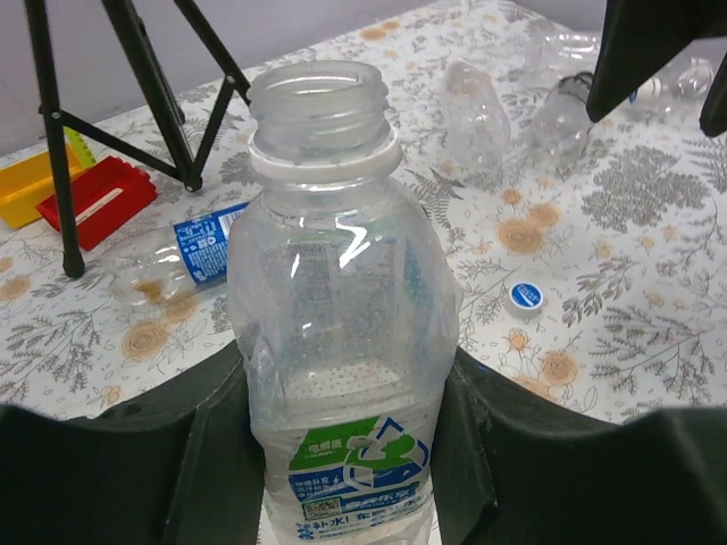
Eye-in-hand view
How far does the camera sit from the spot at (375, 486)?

It's 106 mm away.

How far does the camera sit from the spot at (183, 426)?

It's 65 mm away.

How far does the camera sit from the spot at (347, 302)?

It's 87 mm away.

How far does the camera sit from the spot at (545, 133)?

It's 467 mm away.

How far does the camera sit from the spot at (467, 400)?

It's 83 mm away.

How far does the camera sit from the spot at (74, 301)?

It's 420 mm away.

